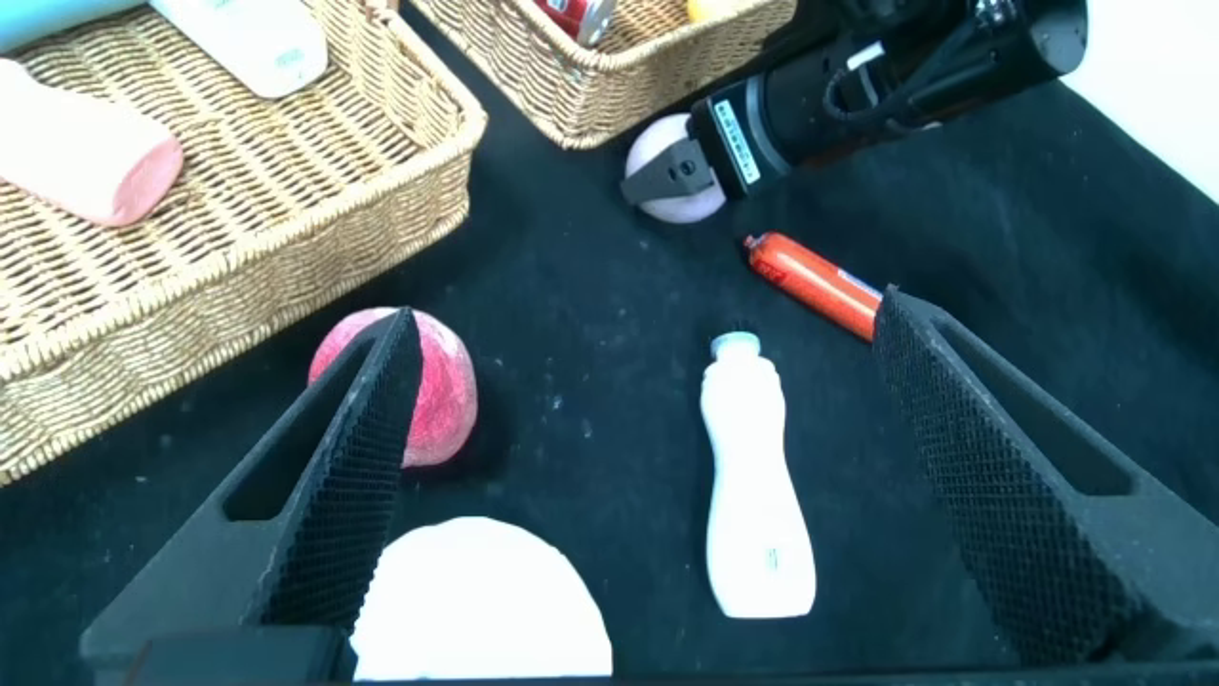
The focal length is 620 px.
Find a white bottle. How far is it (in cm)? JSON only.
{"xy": [759, 545], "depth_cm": 26.7}
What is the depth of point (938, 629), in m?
0.305
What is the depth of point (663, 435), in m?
0.315
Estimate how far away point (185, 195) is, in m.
0.301
